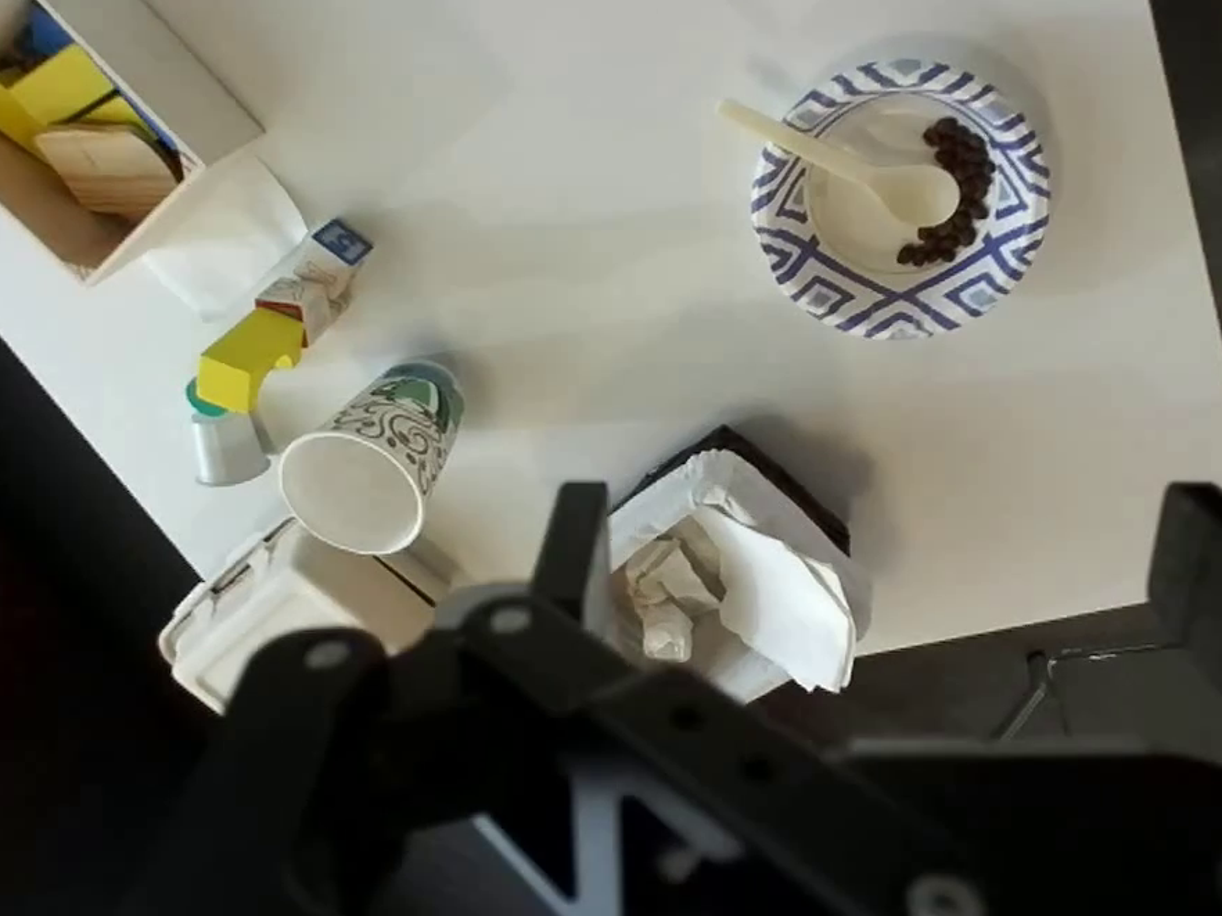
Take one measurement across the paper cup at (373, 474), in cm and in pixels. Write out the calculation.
Physical size ≈ 12.0 cm
Edges: (305, 527), (463, 407)
Size in the image = √((463 − 305)² + (527 − 407)²) = 198 px
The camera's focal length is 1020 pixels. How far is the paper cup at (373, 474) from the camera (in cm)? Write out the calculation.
Depth = focal length × physical size / size in the image = 1020 × 12.0 / 198 = 61.8 cm
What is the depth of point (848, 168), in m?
0.523
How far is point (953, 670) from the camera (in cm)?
172.3
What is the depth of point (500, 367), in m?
0.665
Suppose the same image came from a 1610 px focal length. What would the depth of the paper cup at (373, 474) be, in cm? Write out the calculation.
Depth = focal length × physical size / size in the image = 1610 × 12.0 / 198 = 97.6 cm
